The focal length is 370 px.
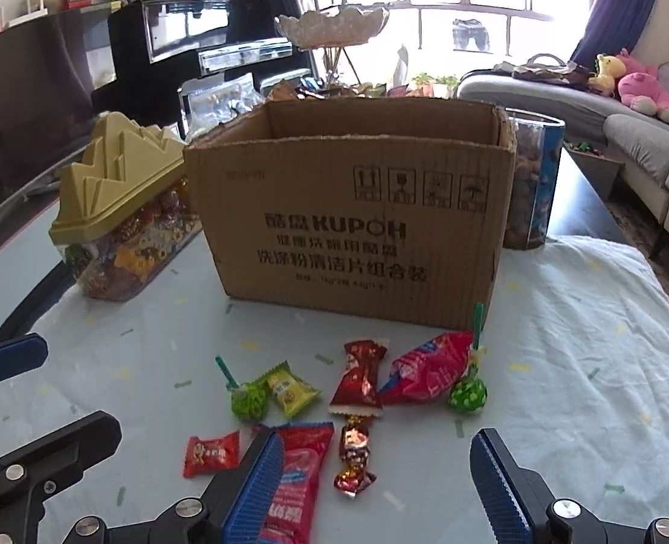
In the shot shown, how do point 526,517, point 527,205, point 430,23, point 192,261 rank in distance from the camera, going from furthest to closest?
point 430,23
point 192,261
point 527,205
point 526,517

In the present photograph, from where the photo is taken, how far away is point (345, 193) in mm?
235

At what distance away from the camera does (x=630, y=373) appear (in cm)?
21.5

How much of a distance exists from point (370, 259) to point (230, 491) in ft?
0.657

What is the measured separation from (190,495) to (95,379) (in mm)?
163

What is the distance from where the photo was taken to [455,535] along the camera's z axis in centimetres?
15.2

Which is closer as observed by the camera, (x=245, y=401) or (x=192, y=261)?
(x=245, y=401)

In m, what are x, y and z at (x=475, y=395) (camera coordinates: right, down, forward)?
(0.085, 0.074, 0.205)

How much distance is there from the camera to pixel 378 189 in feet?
0.737

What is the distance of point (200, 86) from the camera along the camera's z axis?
5.771ft

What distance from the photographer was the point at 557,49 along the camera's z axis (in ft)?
9.430

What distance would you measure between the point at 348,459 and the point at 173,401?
14.6 centimetres

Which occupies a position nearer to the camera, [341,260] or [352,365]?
[352,365]

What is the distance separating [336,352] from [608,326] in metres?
0.237

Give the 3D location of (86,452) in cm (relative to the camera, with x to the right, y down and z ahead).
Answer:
(-9.0, 5.7, 9.9)

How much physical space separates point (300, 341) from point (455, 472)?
15.4 centimetres

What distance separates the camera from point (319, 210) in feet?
0.819

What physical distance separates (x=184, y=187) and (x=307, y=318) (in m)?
0.258

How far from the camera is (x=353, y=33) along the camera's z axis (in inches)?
20.32

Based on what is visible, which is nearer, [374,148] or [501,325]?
[374,148]

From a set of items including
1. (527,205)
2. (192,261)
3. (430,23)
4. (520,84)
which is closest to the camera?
(527,205)

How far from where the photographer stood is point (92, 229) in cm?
31.5

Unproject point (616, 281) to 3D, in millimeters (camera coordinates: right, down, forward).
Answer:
(284, -2, 300)
